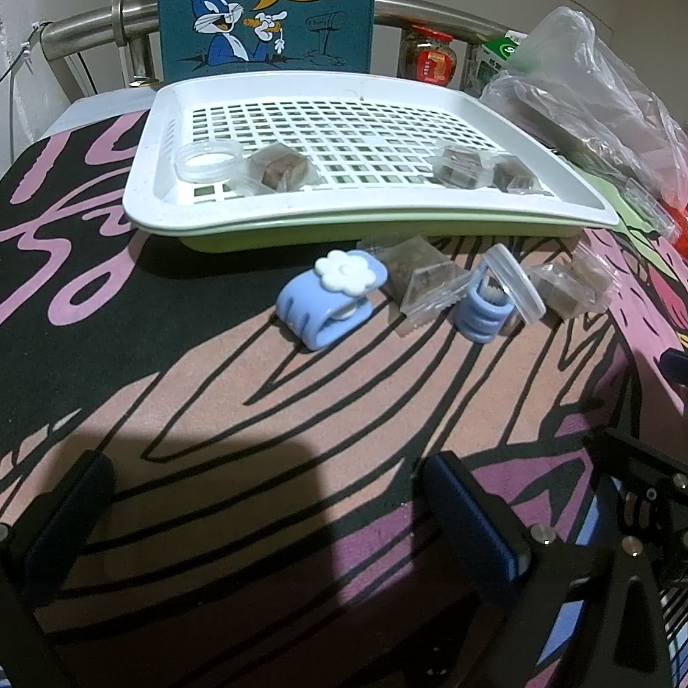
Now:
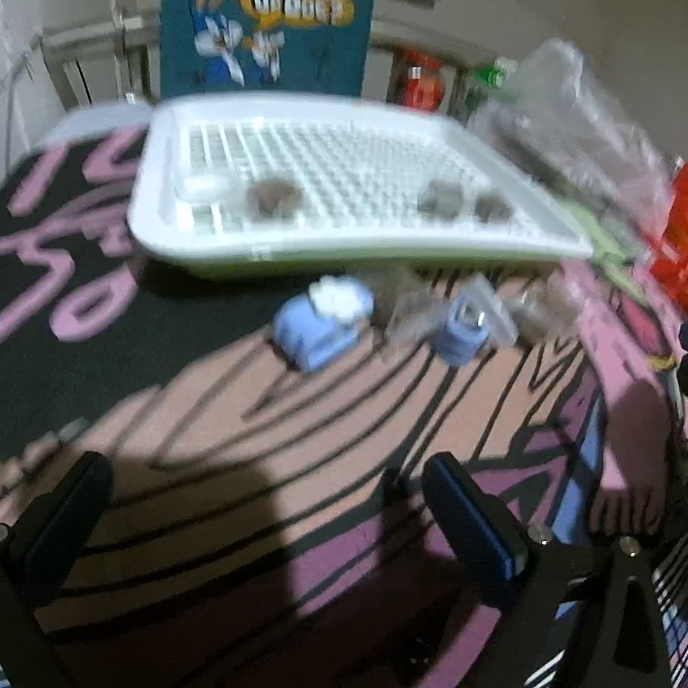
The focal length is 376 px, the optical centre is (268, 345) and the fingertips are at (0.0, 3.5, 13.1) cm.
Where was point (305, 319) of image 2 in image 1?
[312, 294]
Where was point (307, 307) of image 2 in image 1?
[315, 281]
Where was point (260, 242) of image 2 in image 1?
[264, 213]
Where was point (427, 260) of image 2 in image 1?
[445, 228]
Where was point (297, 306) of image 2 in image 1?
[304, 281]
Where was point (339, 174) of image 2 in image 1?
[348, 145]
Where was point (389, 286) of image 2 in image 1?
[405, 257]
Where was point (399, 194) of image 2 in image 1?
[412, 165]
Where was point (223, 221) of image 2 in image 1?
[226, 196]
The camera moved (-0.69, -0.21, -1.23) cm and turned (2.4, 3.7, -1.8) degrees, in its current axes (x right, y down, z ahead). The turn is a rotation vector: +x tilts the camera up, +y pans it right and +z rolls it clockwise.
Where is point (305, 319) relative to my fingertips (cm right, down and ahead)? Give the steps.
In image 1: (312, 294)
Lens distortion: small
Without the rotation = (312, 294) rotated by (-2.4, -3.7, 1.8) degrees = (289, 311)
Disparity in x = 289 − 305 = -16 px
Pixels from centre = 289 − 268 = 21 px
Depth = (focal length × move right − pixels from centre × move ahead) / disparity = (376 × (-0.69) − 21 × (-1.23)) / (-16) = (-259.44 − (-25.83)) / (-16) = -233.61 / (-16) = 14.6 cm
Right of the camera = (x − centre x) × depth / focal length = (305 − 268) × 14.6 / 376 = 1.4 cm
Down from the camera = (y − centre y) × depth / focal length = (319 − 345) × 14.6 / 376 = -1.0 cm
Offset = (right, down, depth) − fingertips = (1.4, -1.0, 14.6) − (0.0, 3.5, 13.1) = (1.4, -4.5, 1.5) cm
Between the fingers? no
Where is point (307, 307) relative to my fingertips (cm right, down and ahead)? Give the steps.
In image 1: (315, 281)
Lens distortion: small
Without the rotation = (315, 281) rotated by (-2.4, -3.7, 1.8) degrees = (292, 299)
Disparity in x = 292 − 307 = -15 px
Pixels from centre = 292 − 268 = 24 px
Depth = (focal length × move right − pixels from centre × move ahead) / disparity = (376 × (-0.69) − 24 × (-1.23)) / (-15) = (-259.44 − (-29.52)) / (-15) = -229.92 / (-15) = 15.3 cm
Right of the camera = (x − centre x) × depth / focal length = (307 − 268) × 15.3 / 376 = 1.6 cm
Down from the camera = (y − centre y) × depth / focal length = (307 − 345) × 15.3 / 376 = -1.5 cm
Offset = (right, down, depth) − fingertips = (1.6, -1.5, 15.3) − (0.0, 3.5, 13.1) = (1.6, -5.0, 2.2) cm
Between the fingers? no
